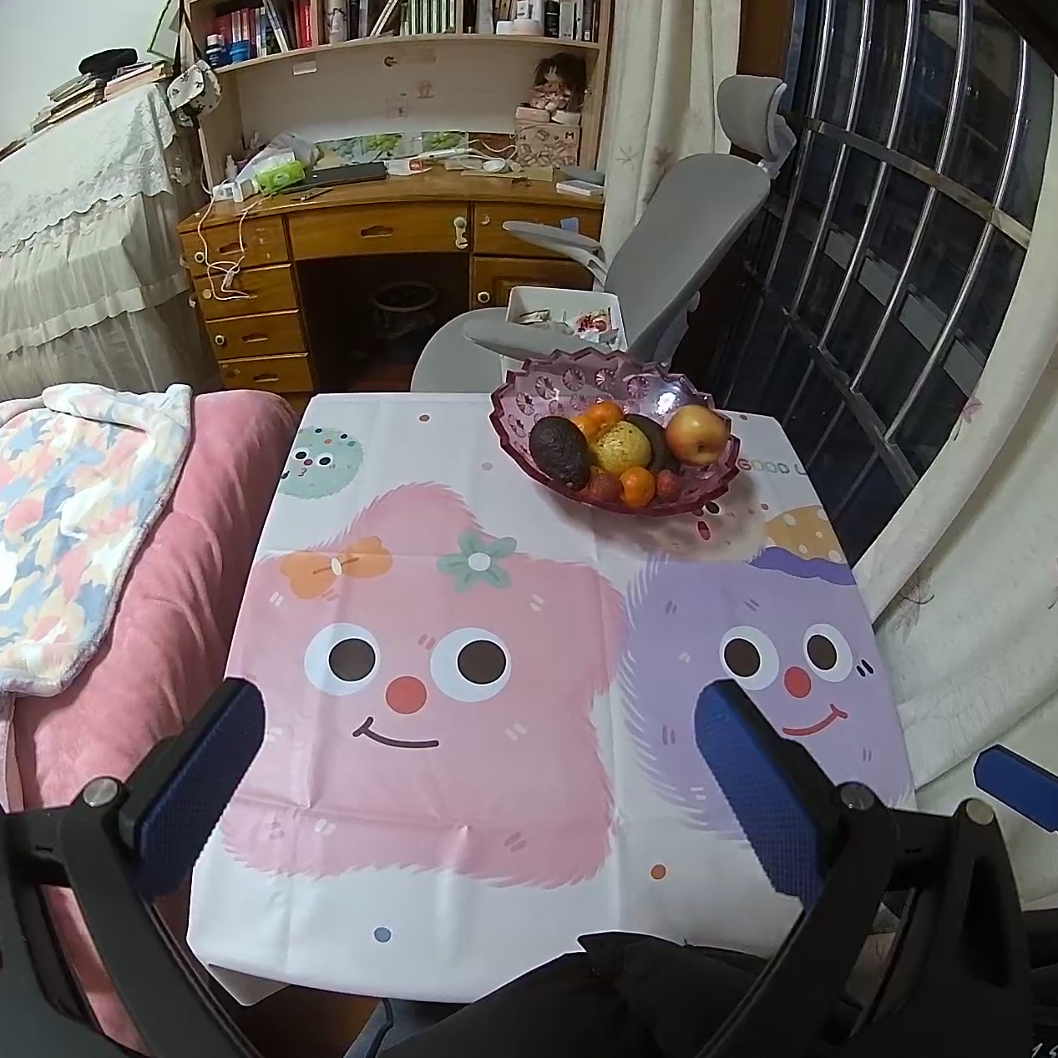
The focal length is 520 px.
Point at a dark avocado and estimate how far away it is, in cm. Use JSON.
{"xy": [558, 450], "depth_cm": 47.4}
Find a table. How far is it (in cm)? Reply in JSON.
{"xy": [442, 907], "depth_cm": 30.3}
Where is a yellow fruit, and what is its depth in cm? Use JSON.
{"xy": [621, 446], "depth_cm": 49.8}
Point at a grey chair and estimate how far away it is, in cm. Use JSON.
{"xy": [653, 249], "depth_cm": 80.5}
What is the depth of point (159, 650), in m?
0.568
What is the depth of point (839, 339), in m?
0.631
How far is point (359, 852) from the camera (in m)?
0.328
